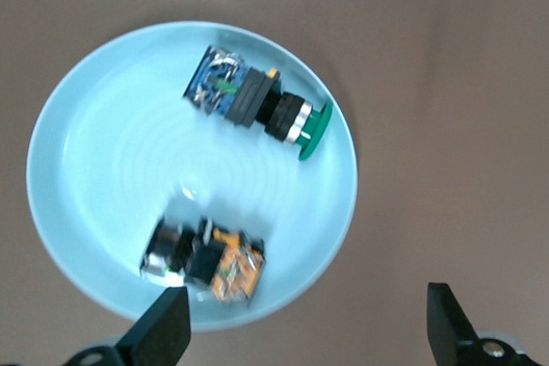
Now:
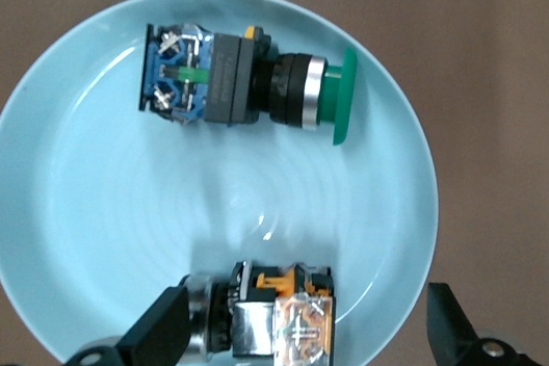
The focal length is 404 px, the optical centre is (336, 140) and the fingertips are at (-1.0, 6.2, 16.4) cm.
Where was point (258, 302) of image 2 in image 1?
[213, 248]
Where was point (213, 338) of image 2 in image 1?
[173, 261]
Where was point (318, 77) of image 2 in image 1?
[305, 116]
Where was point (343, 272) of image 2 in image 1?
[271, 245]
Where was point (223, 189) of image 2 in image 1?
[208, 164]
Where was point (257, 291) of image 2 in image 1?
[214, 241]
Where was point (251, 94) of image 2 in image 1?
[259, 111]
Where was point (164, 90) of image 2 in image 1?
[203, 90]
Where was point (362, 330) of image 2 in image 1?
[273, 287]
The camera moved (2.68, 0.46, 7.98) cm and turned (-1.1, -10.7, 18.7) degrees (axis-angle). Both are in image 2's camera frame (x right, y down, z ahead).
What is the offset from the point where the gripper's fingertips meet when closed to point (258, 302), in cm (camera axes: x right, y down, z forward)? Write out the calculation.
Match in image 1: (213, 248)
Lens distortion: small
With the camera's turn undone = (213, 248) rotated by (1.1, 10.7, -18.7) degrees = (329, 257)
Disparity in x = 329 − 258 = 71 px
Pixels from centre = 329 − 336 = -7 px
Depth = (focal length × move right − pixels from centre × move ahead) ÷ disparity = (404 × 2.68 − (-7) × 7.98) ÷ 71 = (1082.72 − (-55.86)) ÷ 71 = 1138.58 ÷ 71 = 16.0 cm
Right of the camera = (x − centre x) × depth ÷ focal length = (258 − 336) × 16.0 ÷ 404 = -3.1 cm
Down from the camera = (y − centre y) × depth ÷ focal length = (302 − 140) × 16.0 ÷ 404 = 6.4 cm
Offset = (right, down, depth) − fingertips = (-3.1, 6.4, 16.0) − (-1.0, 6.2, 16.4) = (-2.1, 0.2, -0.4) cm
If I closed now, would that point be between the fingertips? maybe
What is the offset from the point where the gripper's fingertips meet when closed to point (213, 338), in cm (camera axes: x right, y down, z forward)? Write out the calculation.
Match in image 1: (173, 261)
Lens distortion: small
With the camera's turn undone = (173, 261) rotated by (1.1, 10.7, -18.7) degrees = (298, 279)
Disparity in x = 298 − 213 = 85 px
Pixels from centre = 298 − 336 = -38 px
Depth = (focal length × move right − pixels from centre × move ahead) ÷ disparity = (404 × 2.68 − (-38) × 7.98) ÷ 85 = (1082.72 − (-303.24)) ÷ 85 = 1385.96 ÷ 85 = 16.3 cm
Right of the camera = (x − centre x) × depth ÷ focal length = (213 − 336) × 16.3 ÷ 404 = -5.0 cm
Down from the camera = (y − centre y) × depth ÷ focal length = (338 − 140) × 16.3 ÷ 404 = 8.0 cm
Offset = (right, down, depth) − fingertips = (-5.0, 8.0, 16.3) − (-1.0, 6.2, 16.4) = (-4.0, 1.8, -0.1) cm
If I closed now, would that point be between the fingertips? maybe
